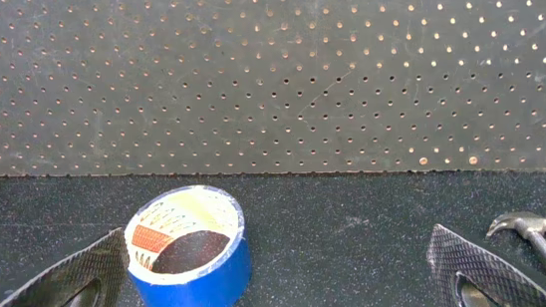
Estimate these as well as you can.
For the hammer at x=529, y=225 to get to the tape roll at x=200, y=272, it must be dragged across the image to the left.
Toward the hammer at x=529, y=225, the tape roll at x=200, y=272 must move in the image in this vertical direction: up.
